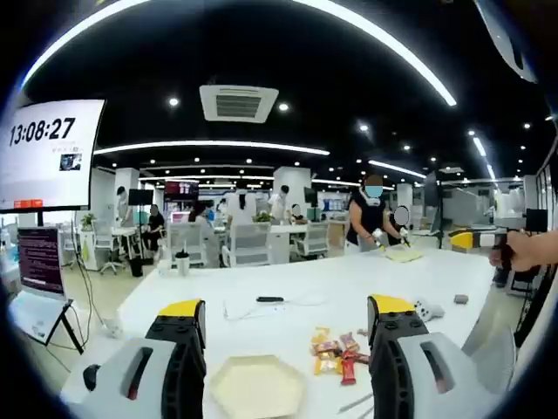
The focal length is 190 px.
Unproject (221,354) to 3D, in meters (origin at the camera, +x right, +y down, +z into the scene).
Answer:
(-0.168, 0.385, 0.377)

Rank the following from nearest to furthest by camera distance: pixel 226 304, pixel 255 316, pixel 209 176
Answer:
pixel 255 316
pixel 226 304
pixel 209 176

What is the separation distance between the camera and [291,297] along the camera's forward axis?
80.1cm

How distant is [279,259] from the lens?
3.08 meters

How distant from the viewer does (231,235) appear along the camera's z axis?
1950 millimetres

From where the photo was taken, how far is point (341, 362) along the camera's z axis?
35.4 centimetres

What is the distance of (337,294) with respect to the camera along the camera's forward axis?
83.1cm

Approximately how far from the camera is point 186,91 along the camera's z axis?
194.5cm

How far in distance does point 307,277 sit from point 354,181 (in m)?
5.25

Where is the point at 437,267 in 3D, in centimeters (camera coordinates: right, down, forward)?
(133.0, 45.8, 112.0)

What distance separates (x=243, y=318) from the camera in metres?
0.59

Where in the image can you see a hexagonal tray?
[257,385]

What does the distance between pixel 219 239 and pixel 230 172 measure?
352.4 cm

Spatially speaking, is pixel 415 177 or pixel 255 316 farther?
pixel 415 177

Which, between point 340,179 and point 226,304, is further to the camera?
point 340,179

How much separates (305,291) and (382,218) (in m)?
1.26

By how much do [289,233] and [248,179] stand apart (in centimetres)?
344.5

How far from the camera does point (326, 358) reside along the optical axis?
384mm
